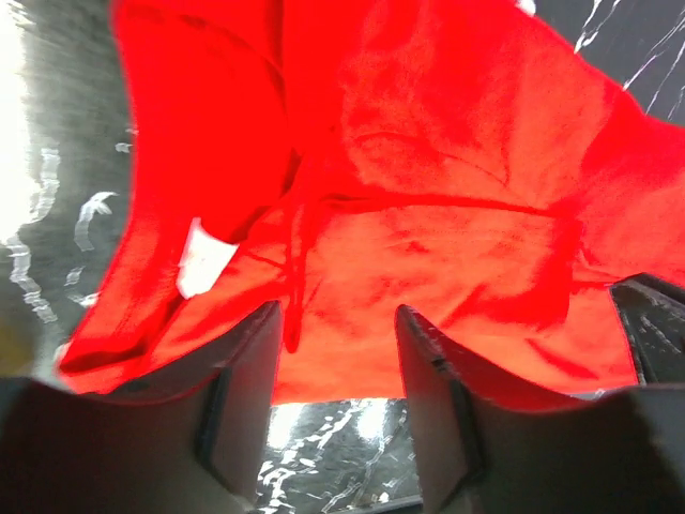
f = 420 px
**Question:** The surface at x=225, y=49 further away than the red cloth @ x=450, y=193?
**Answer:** no

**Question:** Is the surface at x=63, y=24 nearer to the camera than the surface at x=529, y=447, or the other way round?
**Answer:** the surface at x=529, y=447

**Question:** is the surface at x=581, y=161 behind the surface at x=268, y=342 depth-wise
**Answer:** yes

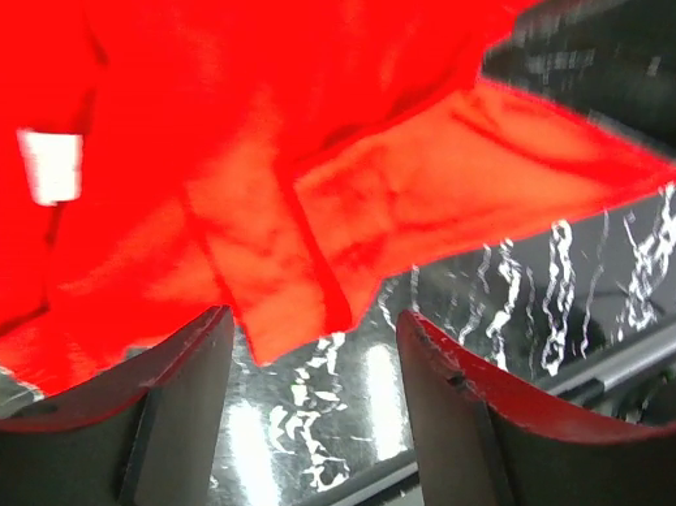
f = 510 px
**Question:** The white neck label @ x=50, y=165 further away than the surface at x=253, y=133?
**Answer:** no

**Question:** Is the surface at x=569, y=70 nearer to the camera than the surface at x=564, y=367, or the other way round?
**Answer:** the surface at x=569, y=70

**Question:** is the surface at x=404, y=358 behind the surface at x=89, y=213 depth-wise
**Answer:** no

